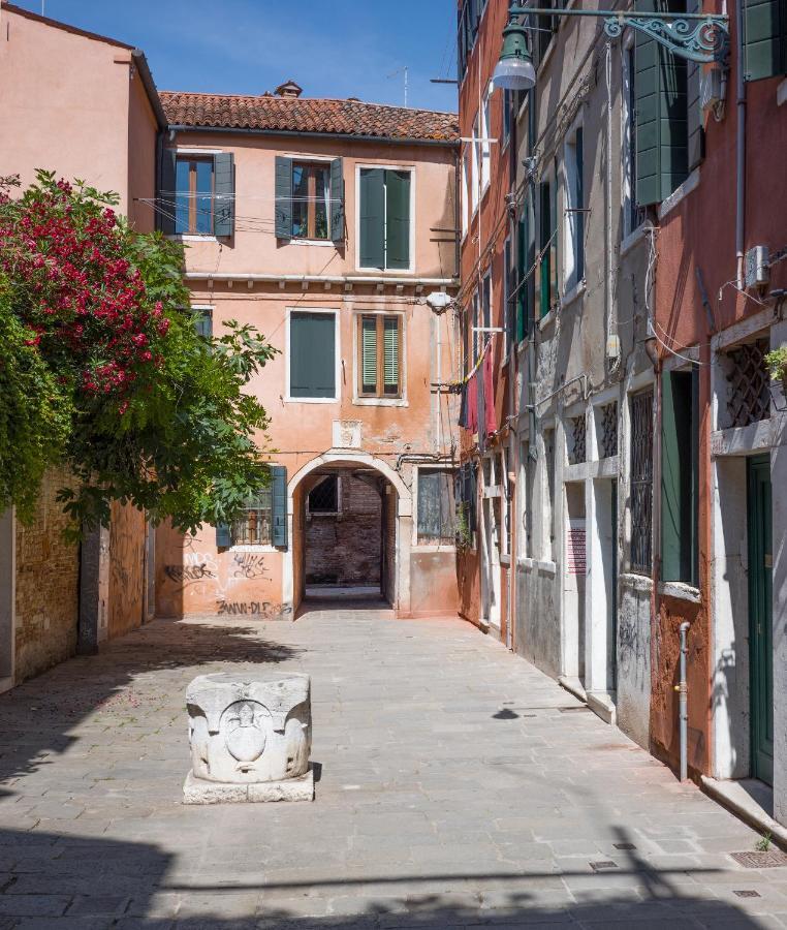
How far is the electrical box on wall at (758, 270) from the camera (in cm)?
617.2
